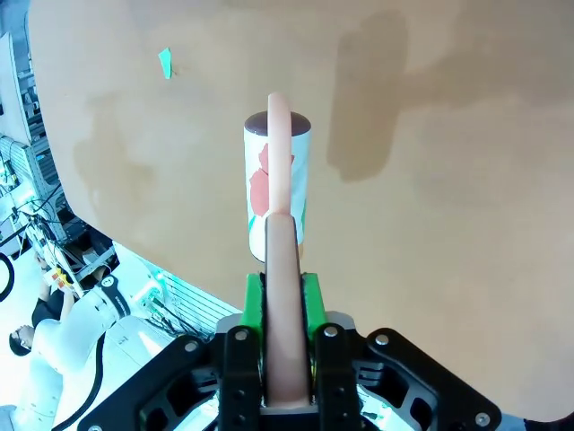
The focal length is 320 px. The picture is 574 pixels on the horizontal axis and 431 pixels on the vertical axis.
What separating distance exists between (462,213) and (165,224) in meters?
0.437

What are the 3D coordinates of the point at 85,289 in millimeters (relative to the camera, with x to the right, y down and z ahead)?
(-1290, 422, 1766)

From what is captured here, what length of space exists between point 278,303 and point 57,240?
6.350ft

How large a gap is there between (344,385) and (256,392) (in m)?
0.025

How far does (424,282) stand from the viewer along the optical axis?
30.3 cm

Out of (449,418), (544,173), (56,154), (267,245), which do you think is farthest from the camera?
(56,154)

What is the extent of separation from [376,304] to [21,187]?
72.40 inches

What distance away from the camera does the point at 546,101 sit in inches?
6.63

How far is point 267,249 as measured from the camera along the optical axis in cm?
15.9

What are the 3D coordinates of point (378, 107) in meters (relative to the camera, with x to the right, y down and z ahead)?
(0.074, -0.095, 0.246)

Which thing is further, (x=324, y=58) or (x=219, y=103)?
(x=219, y=103)

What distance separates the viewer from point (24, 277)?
3191 mm

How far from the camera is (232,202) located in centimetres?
39.5

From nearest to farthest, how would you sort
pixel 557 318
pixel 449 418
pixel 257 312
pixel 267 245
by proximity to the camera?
pixel 449 418 → pixel 257 312 → pixel 267 245 → pixel 557 318

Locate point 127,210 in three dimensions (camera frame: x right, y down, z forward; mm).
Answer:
(-304, -24, 567)

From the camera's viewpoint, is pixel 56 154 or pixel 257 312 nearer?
pixel 257 312

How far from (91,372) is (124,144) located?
25.88 inches

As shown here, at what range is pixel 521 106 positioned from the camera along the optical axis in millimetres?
182

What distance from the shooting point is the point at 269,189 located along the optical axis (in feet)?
0.584

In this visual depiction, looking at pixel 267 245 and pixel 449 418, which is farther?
pixel 267 245

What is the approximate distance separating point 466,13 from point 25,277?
4.731 m

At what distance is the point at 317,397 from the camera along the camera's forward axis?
0.082 meters

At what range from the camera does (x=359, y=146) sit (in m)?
0.273
